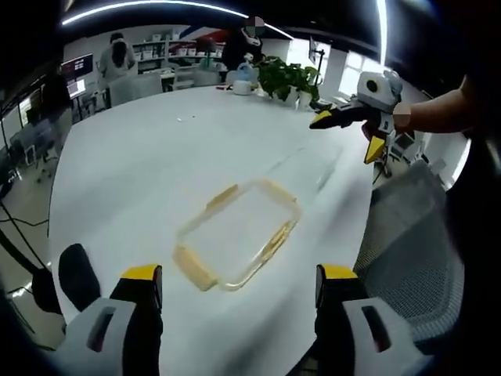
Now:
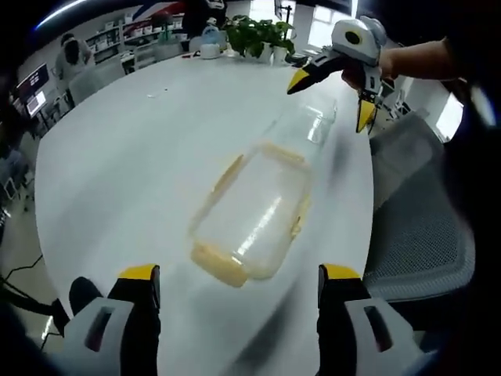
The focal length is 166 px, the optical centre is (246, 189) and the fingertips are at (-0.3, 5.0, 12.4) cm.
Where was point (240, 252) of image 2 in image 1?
[214, 263]
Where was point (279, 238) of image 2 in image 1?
[252, 260]
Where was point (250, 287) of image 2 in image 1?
[216, 294]
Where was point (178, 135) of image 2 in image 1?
[193, 158]
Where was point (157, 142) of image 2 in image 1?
[174, 160]
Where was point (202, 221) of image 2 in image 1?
[191, 231]
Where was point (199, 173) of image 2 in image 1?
[199, 193]
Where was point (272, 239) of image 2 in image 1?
[245, 259]
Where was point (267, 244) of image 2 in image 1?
[239, 263]
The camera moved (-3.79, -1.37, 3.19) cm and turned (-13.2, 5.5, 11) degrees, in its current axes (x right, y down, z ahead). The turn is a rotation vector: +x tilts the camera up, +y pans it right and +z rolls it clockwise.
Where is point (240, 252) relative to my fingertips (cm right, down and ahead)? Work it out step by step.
In image 1: (214, 263)
Lens distortion: small
Corrected for the turn = (214, 263) rotated by (13.2, -5.5, -11) degrees = (211, 228)
Shift in x = 211 − 240 = -29 px
Pixels from centre = 211 − 246 = -35 px
Depth = (focal length × move right − pixels from centre × move ahead) / shift = (166 × (-3.79) − (-35) × 3.19) / (-29) = (-629.14 − (-111.65)) / (-29) = -517.49 / (-29) = 17.8 cm
Right of the camera ≈ -0.7 cm
Down from the camera ≈ 7.1 cm
Offset = (right, down, depth) − fingertips = (-0.7, 7.1, 17.8) − (-0.3, 5.0, 12.4) = (-0.4, 2.1, 5.4) cm
Would the fingertips close on that exact spot? no
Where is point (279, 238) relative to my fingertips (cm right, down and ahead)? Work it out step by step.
In image 1: (252, 260)
Lens distortion: small
Corrected for the turn = (252, 260) rotated by (13.2, -5.5, -11) degrees = (245, 217)
Shift in x = 245 − 279 = -34 px
Pixels from centre = 245 − 246 = -1 px
Depth = (focal length × move right − pixels from centre × move ahead) / shift = (166 × (-3.79) − (-1) × 3.19) / (-34) = (-629.14 − (-3.19)) / (-34) = -625.95 / (-34) = 18.4 cm
Right of the camera ≈ 3.9 cm
Down from the camera ≈ 5.7 cm
Offset = (right, down, depth) − fingertips = (3.9, 5.7, 18.4) − (-0.3, 5.0, 12.4) = (4.2, 0.7, 6.0) cm
Would the fingertips close on that exact spot? no
